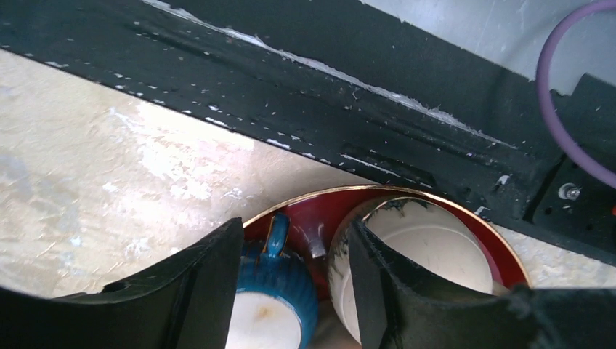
Find the left/right offset of the blue-walled mug relative to the tips of the gripper. [metres] Positive means right.
-0.015
